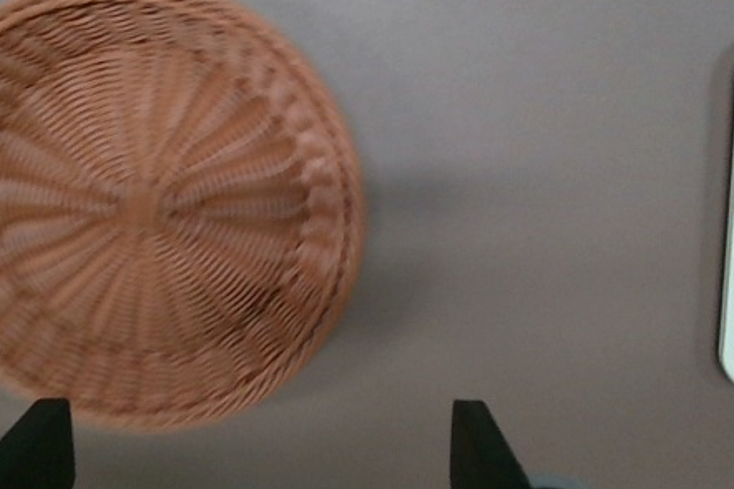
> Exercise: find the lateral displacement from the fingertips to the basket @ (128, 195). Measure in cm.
left by 11.5
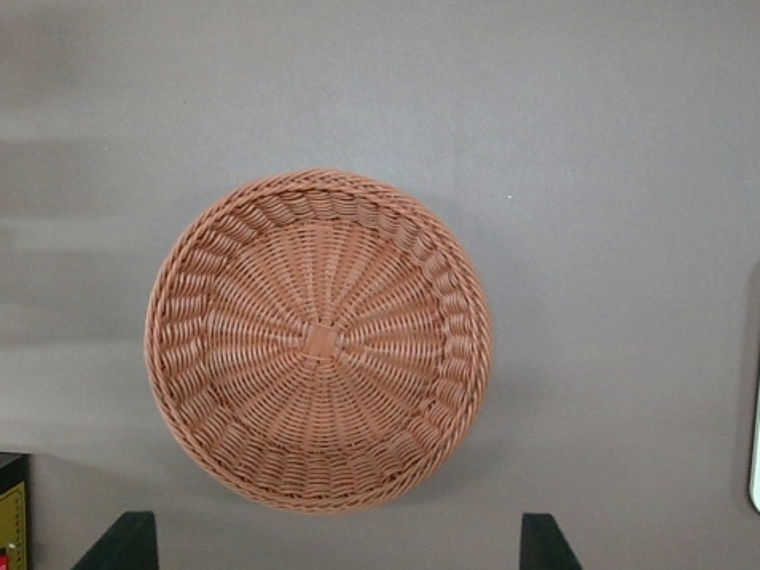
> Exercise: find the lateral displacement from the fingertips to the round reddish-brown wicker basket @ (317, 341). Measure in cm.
left by 5.1
